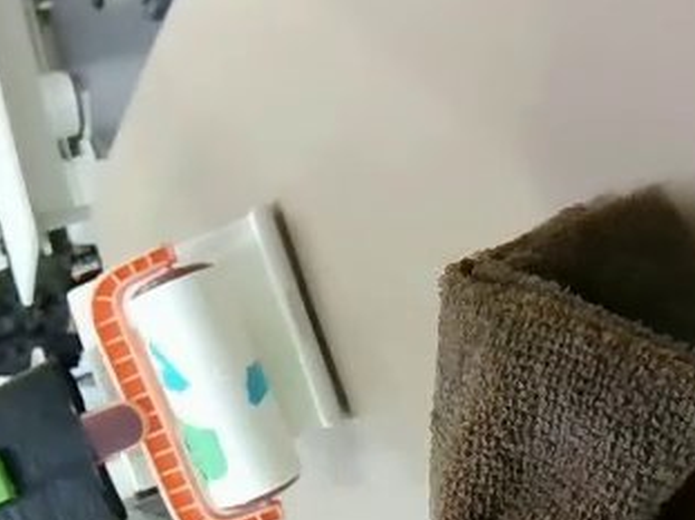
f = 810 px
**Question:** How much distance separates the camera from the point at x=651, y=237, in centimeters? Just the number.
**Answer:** 18.2

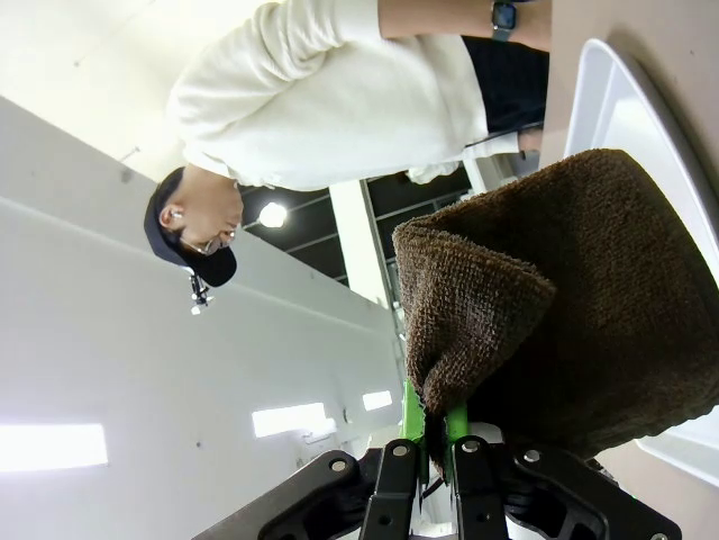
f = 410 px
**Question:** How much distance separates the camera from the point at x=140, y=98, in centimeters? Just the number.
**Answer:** 295.2

